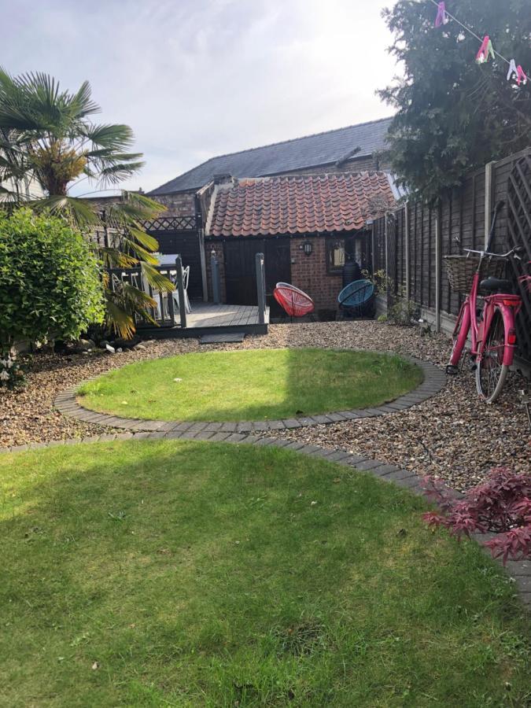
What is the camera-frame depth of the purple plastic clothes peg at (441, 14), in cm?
497.3
